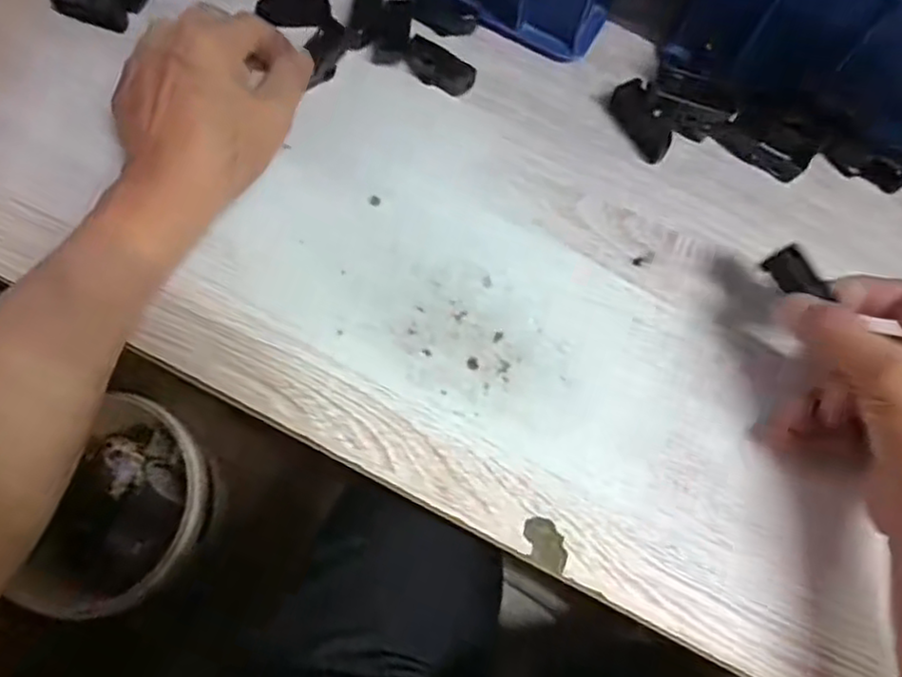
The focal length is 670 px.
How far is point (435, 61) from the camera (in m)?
0.415
